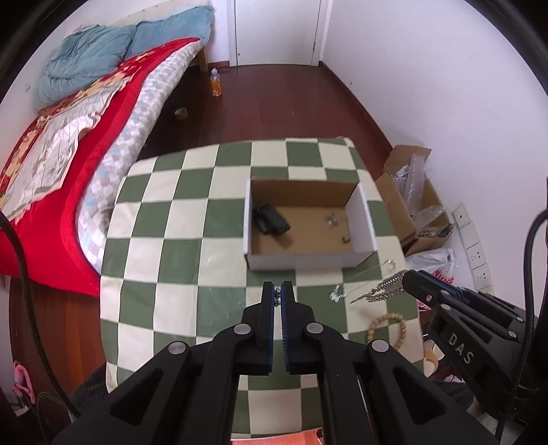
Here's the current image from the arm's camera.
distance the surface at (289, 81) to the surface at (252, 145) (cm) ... 150
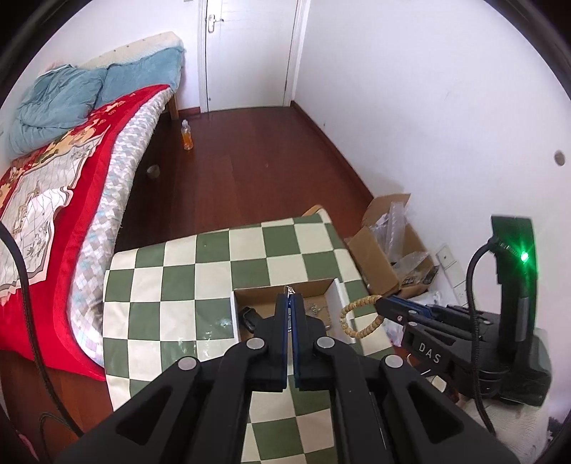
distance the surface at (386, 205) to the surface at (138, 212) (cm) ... 126
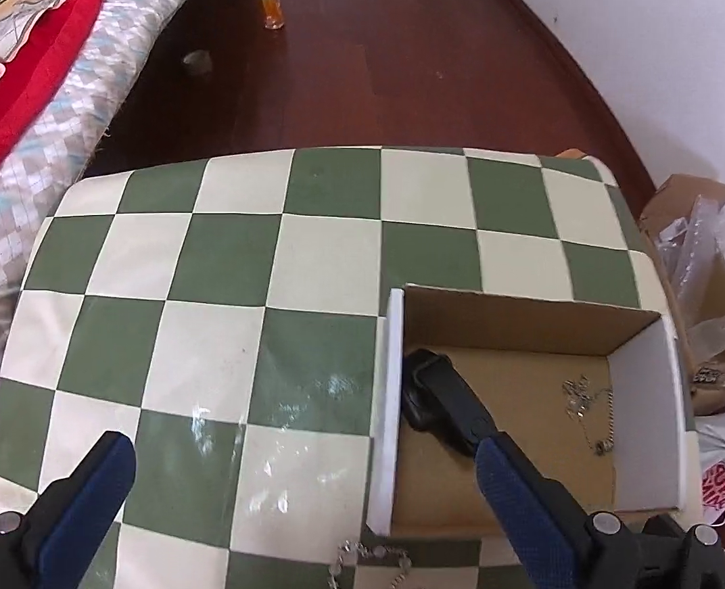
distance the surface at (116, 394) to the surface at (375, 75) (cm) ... 114
